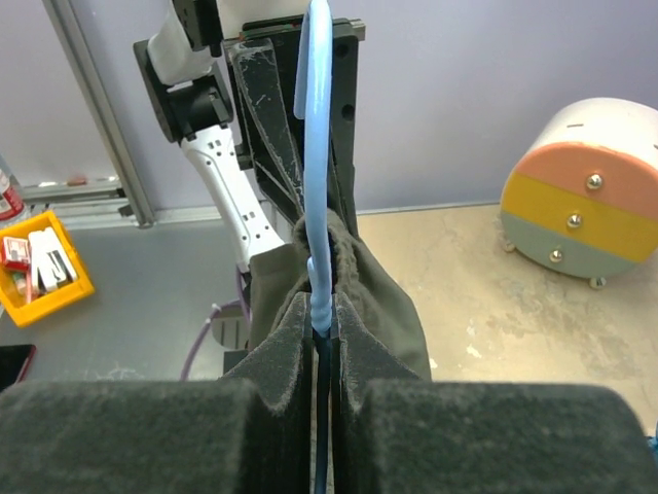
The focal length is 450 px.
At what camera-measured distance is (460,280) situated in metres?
0.769

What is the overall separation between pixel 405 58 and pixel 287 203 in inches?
21.94

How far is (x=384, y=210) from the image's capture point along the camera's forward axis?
3.035 ft

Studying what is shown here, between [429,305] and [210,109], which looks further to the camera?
[429,305]

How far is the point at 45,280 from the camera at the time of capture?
0.700m

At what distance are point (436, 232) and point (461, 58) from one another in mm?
305

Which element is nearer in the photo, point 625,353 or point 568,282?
point 625,353

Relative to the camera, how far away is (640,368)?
2.124 ft

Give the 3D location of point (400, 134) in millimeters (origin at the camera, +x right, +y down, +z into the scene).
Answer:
(133, -210, 837)

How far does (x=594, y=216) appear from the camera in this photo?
0.655m

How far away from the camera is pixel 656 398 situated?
2.018 feet

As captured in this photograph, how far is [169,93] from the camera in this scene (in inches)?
21.76

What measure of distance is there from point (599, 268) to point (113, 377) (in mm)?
762

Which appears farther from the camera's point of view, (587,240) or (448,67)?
(448,67)

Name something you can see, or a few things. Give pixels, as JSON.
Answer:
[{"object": "hanger", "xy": [320, 154]}]

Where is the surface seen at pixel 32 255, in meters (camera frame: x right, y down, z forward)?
(-0.476, 0.014, 0.708)

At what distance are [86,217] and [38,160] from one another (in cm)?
21.7

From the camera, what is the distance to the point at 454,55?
0.742 meters
